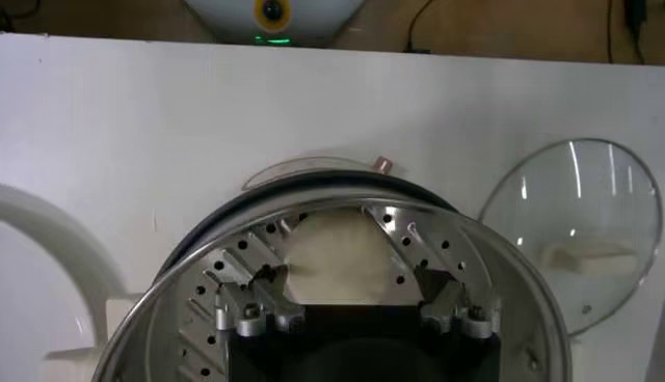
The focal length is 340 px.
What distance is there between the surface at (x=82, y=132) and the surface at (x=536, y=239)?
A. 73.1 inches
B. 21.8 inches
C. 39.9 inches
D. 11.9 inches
B

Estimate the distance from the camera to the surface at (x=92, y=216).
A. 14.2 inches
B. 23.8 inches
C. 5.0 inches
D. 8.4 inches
A

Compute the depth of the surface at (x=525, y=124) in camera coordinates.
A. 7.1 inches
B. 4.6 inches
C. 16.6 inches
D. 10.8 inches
C

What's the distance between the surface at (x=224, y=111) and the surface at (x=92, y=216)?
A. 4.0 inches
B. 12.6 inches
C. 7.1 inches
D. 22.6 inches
C

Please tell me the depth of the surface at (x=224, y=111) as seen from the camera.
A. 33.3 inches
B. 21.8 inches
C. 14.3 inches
C

